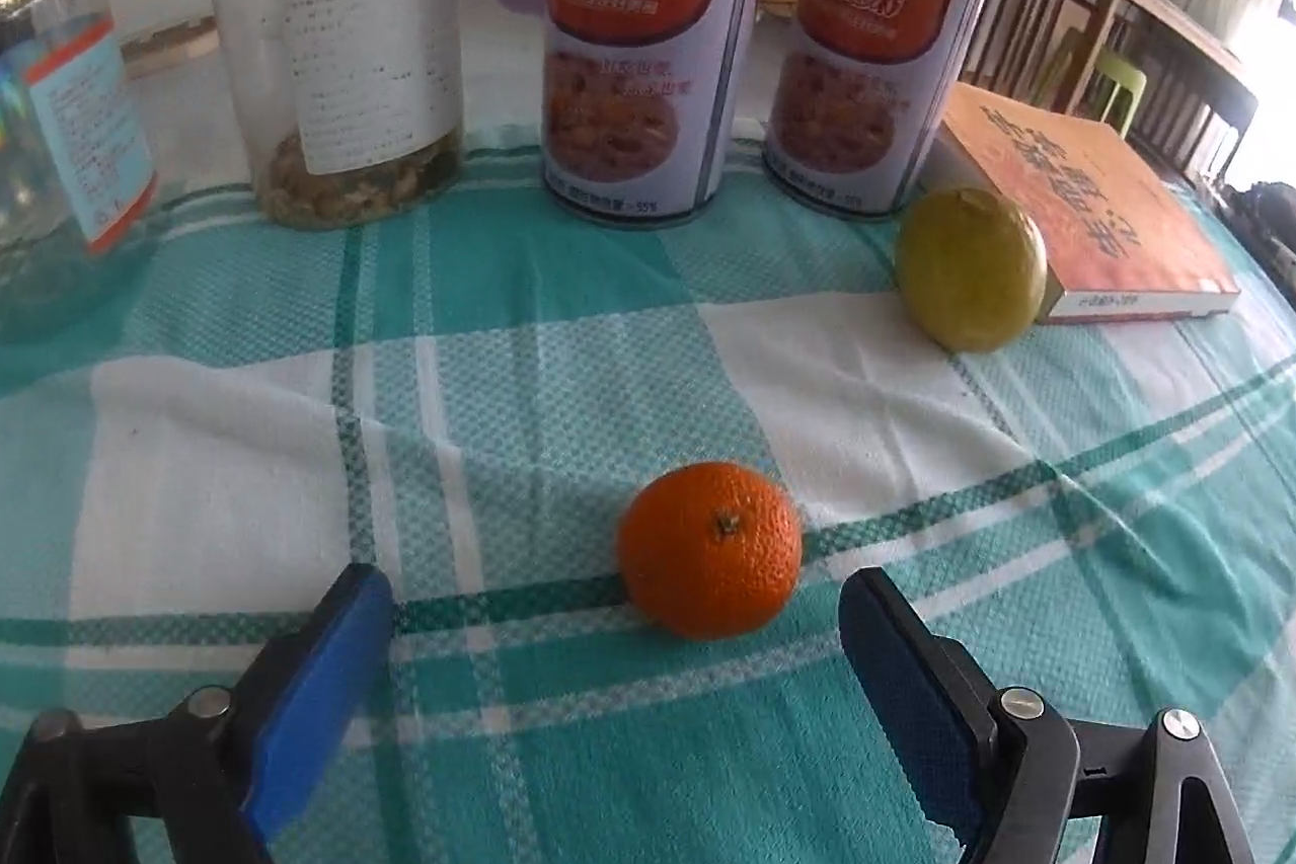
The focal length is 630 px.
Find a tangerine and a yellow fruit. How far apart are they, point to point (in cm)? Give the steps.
Tangerine: pixel (709, 543), depth ≈ 10.5 cm
Yellow fruit: pixel (968, 250), depth ≈ 15.3 cm
Gap across the image ≈ 10.7 cm
Depth gap = 15.3 − 10.5 = 4.8 cm
Straight-line distance = √(gap across the image² + depth gap²) = √(10.7² + 4.8²) = 11.7 cm
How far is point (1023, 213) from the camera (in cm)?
15.3
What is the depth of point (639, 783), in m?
0.10
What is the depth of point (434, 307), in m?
0.17
